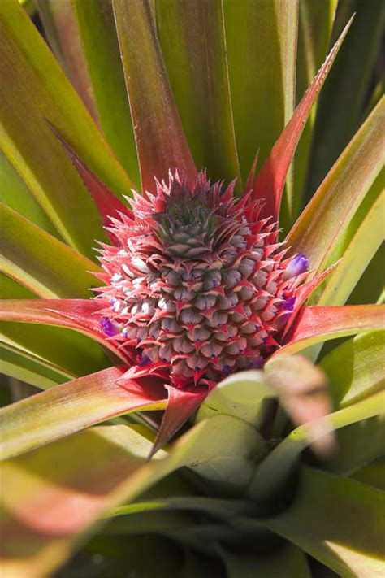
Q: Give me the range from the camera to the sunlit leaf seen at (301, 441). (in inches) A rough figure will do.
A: approximately 16 in
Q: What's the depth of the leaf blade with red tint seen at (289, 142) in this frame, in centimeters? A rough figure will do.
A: approximately 42 cm
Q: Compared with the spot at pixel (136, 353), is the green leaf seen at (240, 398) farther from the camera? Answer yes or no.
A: no
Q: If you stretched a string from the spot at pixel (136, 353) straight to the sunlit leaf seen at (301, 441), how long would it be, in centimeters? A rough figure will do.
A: approximately 8 cm
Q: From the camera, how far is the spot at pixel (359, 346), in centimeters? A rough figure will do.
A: approximately 42 cm
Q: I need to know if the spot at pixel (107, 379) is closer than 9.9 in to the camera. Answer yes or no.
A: no
